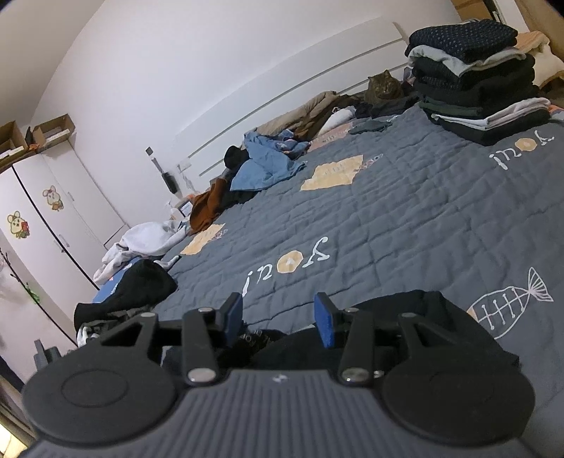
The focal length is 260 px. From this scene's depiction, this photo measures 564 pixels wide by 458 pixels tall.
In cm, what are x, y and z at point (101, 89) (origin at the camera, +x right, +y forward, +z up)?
(-153.6, 162.9, 128.9)

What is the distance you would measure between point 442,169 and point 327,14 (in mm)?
1429

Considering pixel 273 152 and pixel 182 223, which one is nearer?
pixel 273 152

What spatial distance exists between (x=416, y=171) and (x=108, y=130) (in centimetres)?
239.2

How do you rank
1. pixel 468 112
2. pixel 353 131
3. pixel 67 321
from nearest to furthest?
pixel 468 112 < pixel 353 131 < pixel 67 321

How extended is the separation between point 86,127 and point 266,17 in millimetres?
1869

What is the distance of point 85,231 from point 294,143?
1.964 m

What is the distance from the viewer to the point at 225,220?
40.32 inches

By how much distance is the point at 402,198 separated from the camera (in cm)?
44.7

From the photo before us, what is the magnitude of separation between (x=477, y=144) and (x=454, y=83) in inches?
6.13

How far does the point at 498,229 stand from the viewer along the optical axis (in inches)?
10.15

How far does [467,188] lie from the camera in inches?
13.87

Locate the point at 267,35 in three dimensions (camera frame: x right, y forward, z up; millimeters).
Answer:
(-74, 1308, 1277)

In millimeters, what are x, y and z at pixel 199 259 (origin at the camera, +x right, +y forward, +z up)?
(-249, 803, -67)

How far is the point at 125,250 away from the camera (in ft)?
3.912

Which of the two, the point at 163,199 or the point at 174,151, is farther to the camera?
the point at 163,199

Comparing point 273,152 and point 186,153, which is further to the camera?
point 186,153

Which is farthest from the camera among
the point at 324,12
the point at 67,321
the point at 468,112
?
the point at 67,321

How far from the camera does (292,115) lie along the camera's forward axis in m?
1.299

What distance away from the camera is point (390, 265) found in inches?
13.65

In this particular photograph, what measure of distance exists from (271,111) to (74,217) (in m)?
1.896

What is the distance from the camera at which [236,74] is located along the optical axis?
1.484 m

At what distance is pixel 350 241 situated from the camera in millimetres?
447
